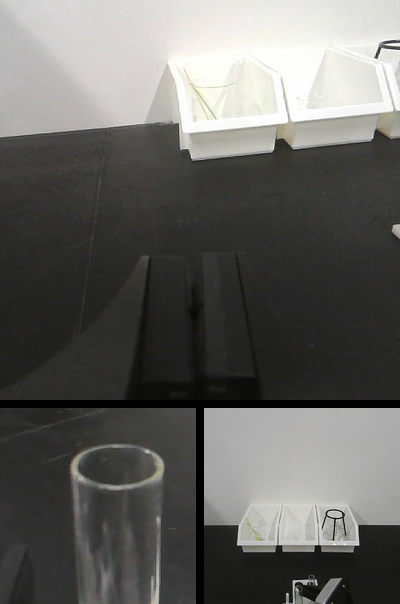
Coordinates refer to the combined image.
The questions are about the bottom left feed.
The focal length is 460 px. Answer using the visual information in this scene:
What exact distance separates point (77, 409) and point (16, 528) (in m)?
0.252

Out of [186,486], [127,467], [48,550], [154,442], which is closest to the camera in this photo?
[127,467]

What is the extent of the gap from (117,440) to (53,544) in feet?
0.598

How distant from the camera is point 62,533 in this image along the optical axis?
38.0cm

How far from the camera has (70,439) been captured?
51.7 centimetres

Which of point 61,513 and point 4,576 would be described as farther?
point 61,513

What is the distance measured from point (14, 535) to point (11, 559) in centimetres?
27.6

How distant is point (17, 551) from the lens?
10.8 centimetres

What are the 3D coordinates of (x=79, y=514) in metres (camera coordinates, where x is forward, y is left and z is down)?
(0.114, 0.004, 0.002)

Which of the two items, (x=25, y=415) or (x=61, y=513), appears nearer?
(x=61, y=513)

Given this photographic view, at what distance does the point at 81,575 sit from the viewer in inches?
4.89

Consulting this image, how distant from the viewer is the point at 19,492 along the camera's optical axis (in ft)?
1.406

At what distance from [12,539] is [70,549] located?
0.048 m

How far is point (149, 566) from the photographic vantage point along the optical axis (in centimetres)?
11.7

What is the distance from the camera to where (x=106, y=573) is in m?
0.118

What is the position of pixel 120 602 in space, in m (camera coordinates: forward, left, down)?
(0.123, -0.006, 0.025)

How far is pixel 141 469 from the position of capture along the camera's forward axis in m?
0.120
